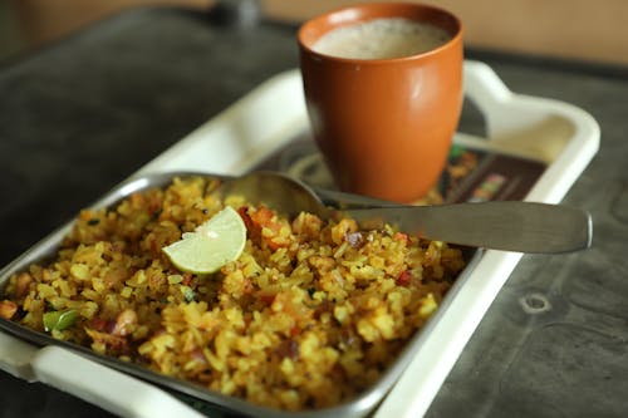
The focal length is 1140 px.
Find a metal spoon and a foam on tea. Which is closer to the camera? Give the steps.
Metal spoon: at (431, 220), depth ≈ 46.3 cm
Foam on tea: at (382, 39), depth ≈ 53.4 cm
Depths: 46.3 < 53.4
Closer to the camera: metal spoon
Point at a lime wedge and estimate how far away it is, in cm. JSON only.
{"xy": [210, 244], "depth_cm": 46.6}
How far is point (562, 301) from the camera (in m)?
0.475
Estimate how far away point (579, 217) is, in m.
0.429
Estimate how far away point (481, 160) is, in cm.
57.9
